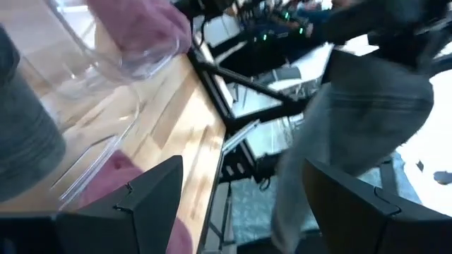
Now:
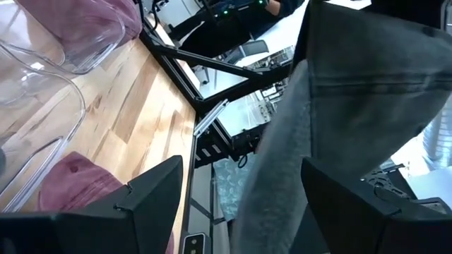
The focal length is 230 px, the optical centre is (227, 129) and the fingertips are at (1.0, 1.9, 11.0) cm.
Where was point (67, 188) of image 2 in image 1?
[111, 182]
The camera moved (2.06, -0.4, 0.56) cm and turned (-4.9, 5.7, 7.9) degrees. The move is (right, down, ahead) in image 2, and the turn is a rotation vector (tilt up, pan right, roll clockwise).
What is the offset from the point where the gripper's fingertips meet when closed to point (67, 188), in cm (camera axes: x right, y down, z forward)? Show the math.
In image 1: (111, 182)
Lens distortion: small, but there's too little parallax to triangulate reliably
Estimated depth ≈ 21.8 cm
Right of the camera ≈ -15.4 cm
Down from the camera ≈ 5.7 cm
From the fingertips = (right, down, depth) − fingertips = (-15.4, 5.7, 21.8) − (1.0, 1.9, 11.0) = (-16.4, 3.8, 10.8) cm
Between the fingers? no
